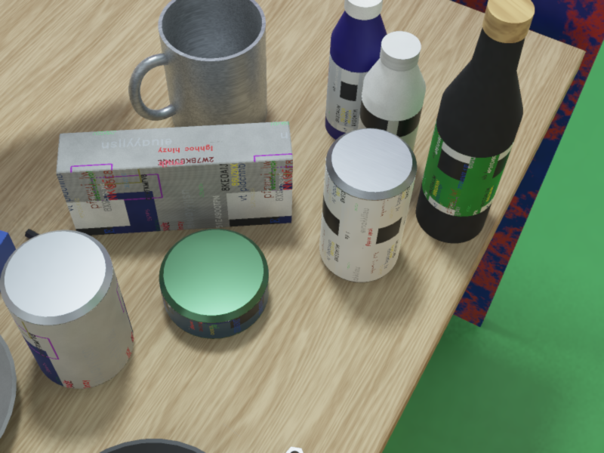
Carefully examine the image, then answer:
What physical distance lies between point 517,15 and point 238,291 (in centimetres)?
28.1

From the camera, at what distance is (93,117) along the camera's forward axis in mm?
784

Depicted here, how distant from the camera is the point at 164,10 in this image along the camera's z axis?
70.8 centimetres

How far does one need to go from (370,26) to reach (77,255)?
0.290m

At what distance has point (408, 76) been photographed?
65.2 cm

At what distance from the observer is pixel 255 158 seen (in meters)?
0.649

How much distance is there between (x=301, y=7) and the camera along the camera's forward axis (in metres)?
0.875

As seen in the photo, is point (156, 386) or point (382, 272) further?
point (382, 272)

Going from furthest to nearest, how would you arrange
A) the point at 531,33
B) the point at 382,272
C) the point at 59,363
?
the point at 531,33, the point at 382,272, the point at 59,363

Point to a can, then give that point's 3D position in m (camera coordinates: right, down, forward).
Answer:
(69, 307), at (-0.151, 0.053, 0.548)

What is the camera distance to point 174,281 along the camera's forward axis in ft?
2.123

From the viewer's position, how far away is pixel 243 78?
70.5 cm

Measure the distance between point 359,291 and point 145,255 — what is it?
7.05 inches

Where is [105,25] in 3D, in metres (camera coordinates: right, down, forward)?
(-0.198, -0.203, 0.853)

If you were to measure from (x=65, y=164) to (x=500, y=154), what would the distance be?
32.6 centimetres

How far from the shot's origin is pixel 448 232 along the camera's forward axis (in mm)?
703

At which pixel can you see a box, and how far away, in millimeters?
[177, 177], 656 millimeters

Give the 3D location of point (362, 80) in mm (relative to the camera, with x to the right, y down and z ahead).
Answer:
(50, -122, 705)

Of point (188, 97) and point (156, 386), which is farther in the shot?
point (188, 97)
